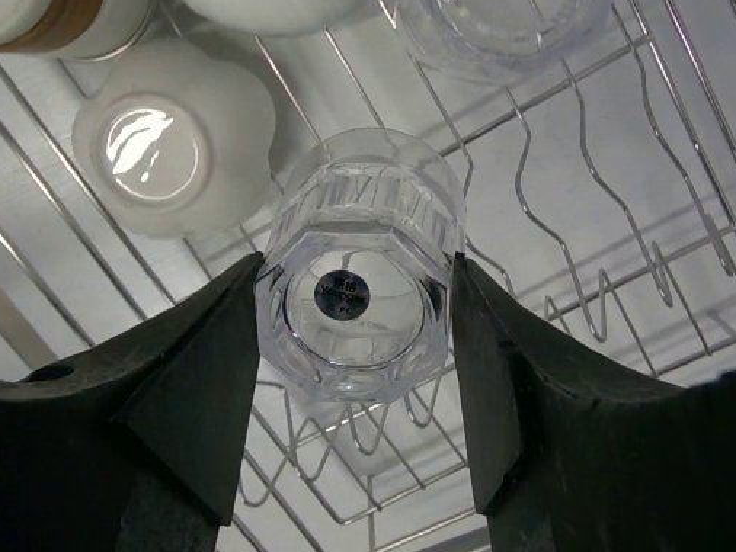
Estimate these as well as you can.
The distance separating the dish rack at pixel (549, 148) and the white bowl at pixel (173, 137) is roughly 0.19m.
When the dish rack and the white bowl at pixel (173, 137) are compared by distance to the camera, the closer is the white bowl.
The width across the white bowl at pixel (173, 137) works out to 0.09m.
